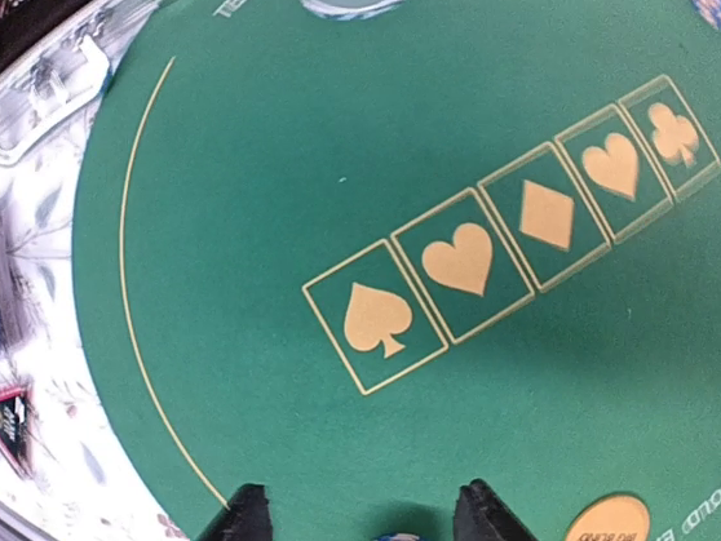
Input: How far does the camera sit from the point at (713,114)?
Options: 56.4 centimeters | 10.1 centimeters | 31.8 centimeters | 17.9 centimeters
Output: 17.9 centimeters
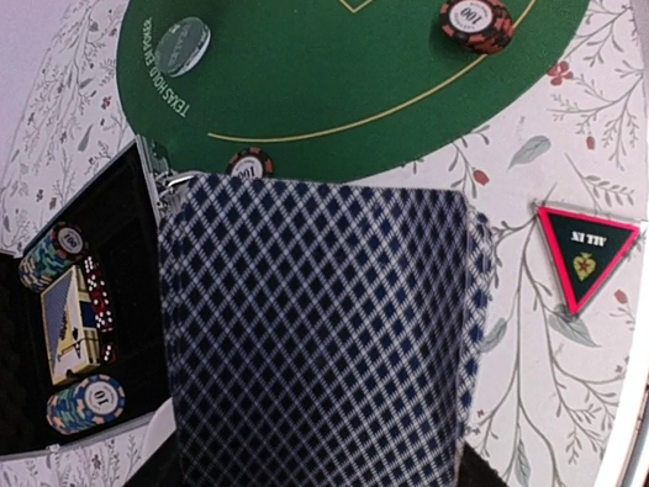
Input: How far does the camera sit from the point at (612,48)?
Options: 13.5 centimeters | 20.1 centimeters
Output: 20.1 centimeters
